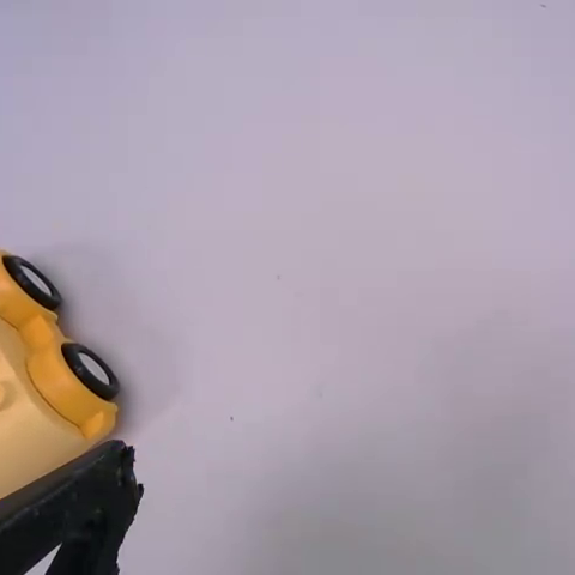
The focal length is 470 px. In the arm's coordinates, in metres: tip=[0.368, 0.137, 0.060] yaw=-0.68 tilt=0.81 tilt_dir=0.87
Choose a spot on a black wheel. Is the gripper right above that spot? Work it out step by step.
Black wheel: pixel (88, 365)
Going straight down, the gripper lands at: (358, 465)
Offset right in the picture: about -0.104 m
Offset up in the picture: about 0.036 m
Picture right, in the arm's axes = (cos(yaw), sin(yaw)) = (cos(-0.68), sin(-0.68)) = (0.778, -0.629)
Picture up, in the arm's axes = (-sin(yaw), cos(yaw)) = (0.629, 0.778)
Move = offset right * picture right + offset up * picture up = -0.104 * (0.778, -0.629) + 0.036 * (0.629, 0.778) = (-0.058, 0.093) m
Goal = tip + move = (0.368, 0.137) + (-0.058, 0.093) = (0.310, 0.230) m
Distance to move = sqrt((-0.058)^2 + 0.093^2) = 0.110 m
Lined up (within 0.02 m)? 0.110 >= 0.02, so no
